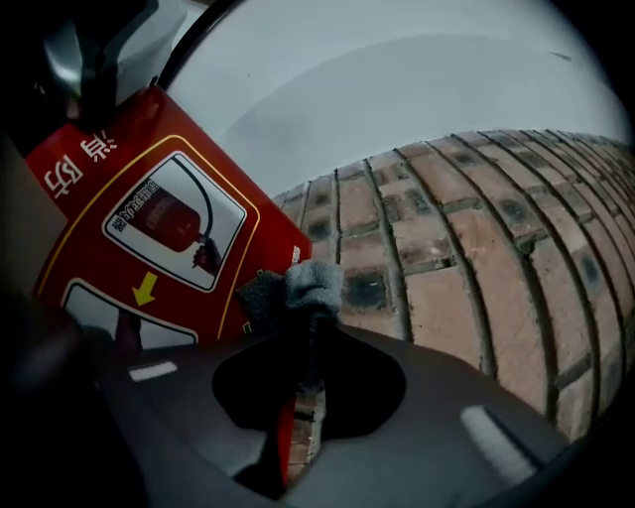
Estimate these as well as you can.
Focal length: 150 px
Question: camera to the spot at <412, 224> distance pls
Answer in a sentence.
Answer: The depth at the spot at <412, 224> is 13.9 centimetres.

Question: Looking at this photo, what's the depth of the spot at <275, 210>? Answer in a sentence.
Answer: From the lens, the spot at <275, 210> is about 12.7 centimetres away.

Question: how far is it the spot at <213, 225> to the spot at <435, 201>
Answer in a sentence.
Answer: The distance of the spot at <213, 225> from the spot at <435, 201> is about 20.4 centimetres.

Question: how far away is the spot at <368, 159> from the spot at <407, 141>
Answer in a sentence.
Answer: The actual distance between the spot at <407, 141> and the spot at <368, 159> is close to 8.2 centimetres.

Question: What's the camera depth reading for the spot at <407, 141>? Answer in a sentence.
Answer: In this image, the depth of the spot at <407, 141> is roughly 21.5 centimetres.

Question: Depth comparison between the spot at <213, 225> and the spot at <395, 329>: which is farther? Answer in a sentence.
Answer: Between the spot at <213, 225> and the spot at <395, 329>, the one lying at greater depth is the spot at <395, 329>.

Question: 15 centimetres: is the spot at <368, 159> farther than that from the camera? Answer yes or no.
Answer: Yes.

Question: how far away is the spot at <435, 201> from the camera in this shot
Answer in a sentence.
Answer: The image puts the spot at <435, 201> at a depth of 13.7 centimetres.

